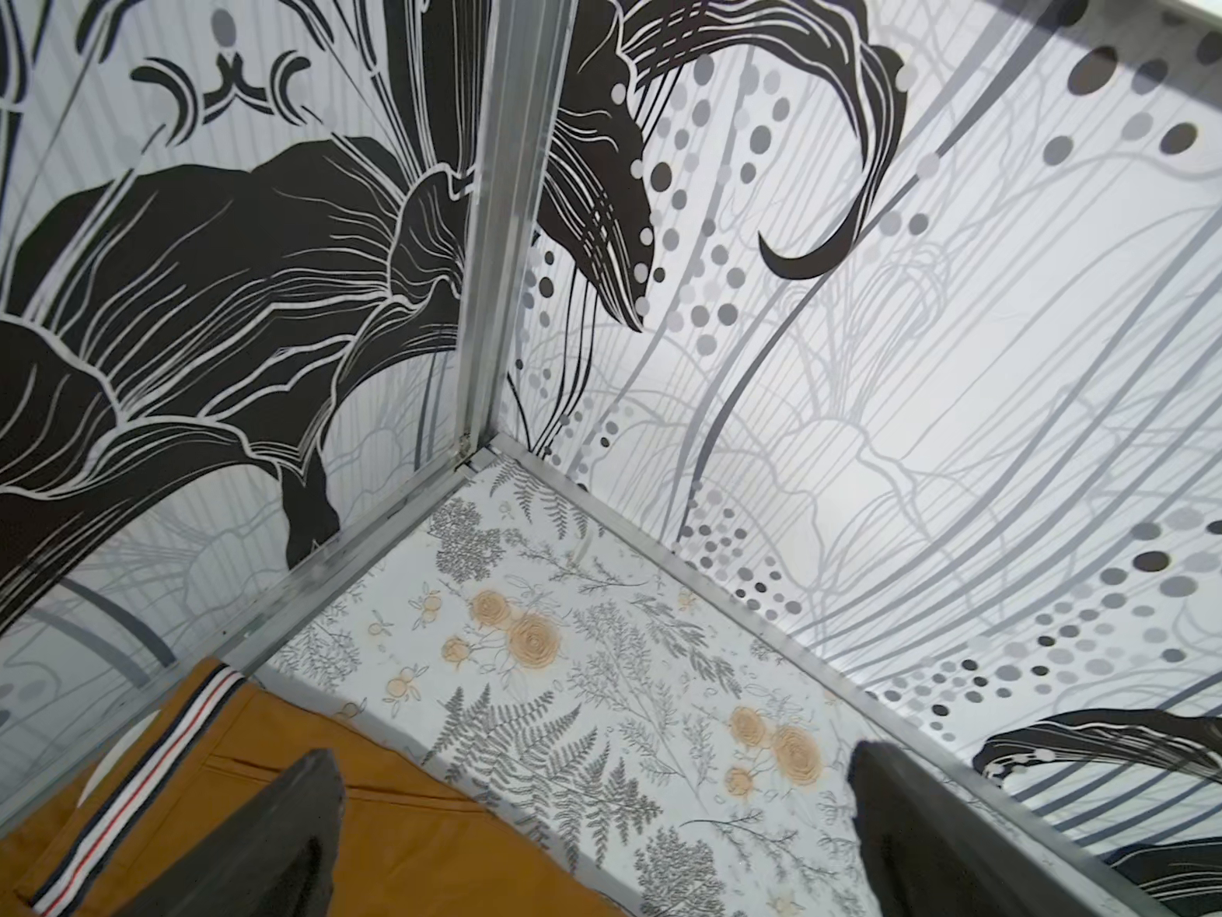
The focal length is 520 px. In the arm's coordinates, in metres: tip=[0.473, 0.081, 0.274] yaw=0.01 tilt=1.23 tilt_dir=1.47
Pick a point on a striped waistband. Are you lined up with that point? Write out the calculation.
Striped waistband: pixel (158, 768)
Spot straight below the gripper: (446, 909)
Gap right in the picture ≈ -0.168 m
Gap up in the picture ≈ 0.054 m
Picture right, in the arm's axes = (cos(yaw), sin(yaw)) = (cos(0.01), sin(0.01)) = (1.000, 0.010)
Picture up, in the arm's axes = (-sin(yaw), cos(yaw)) = (-0.010, 1.000)
Move = gap right × picture right + gap up × picture up = -0.168 × (1.000, 0.010) + 0.054 × (-0.010, 1.000) = (-0.169, 0.052) m
Goal = tip + move = (0.473, 0.081) + (-0.169, 0.052) = (0.304, 0.133) m
Length of the move = √((-0.169)² + 0.052²) = 0.177 m
Lined up (within 0.02 m)? 0.177 ≥ 0.02, so no
